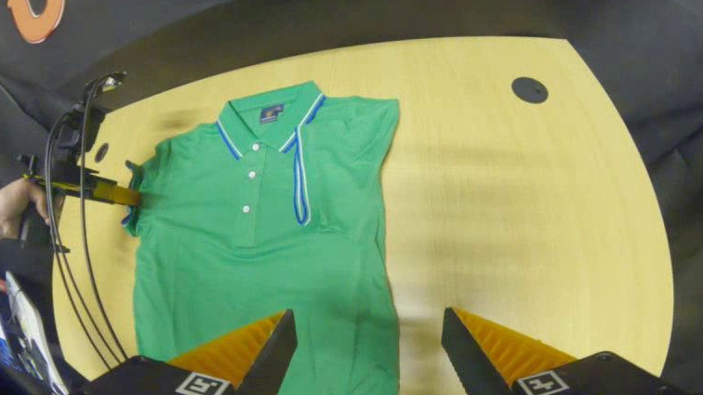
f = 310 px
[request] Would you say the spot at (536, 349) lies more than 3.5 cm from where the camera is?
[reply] Yes
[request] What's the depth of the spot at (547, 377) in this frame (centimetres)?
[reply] 6.1 cm
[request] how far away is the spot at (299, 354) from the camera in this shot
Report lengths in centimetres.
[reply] 26.4 cm
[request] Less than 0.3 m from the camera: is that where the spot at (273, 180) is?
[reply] No
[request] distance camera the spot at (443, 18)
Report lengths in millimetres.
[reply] 365 mm
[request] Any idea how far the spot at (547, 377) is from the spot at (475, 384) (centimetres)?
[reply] 3.4 cm
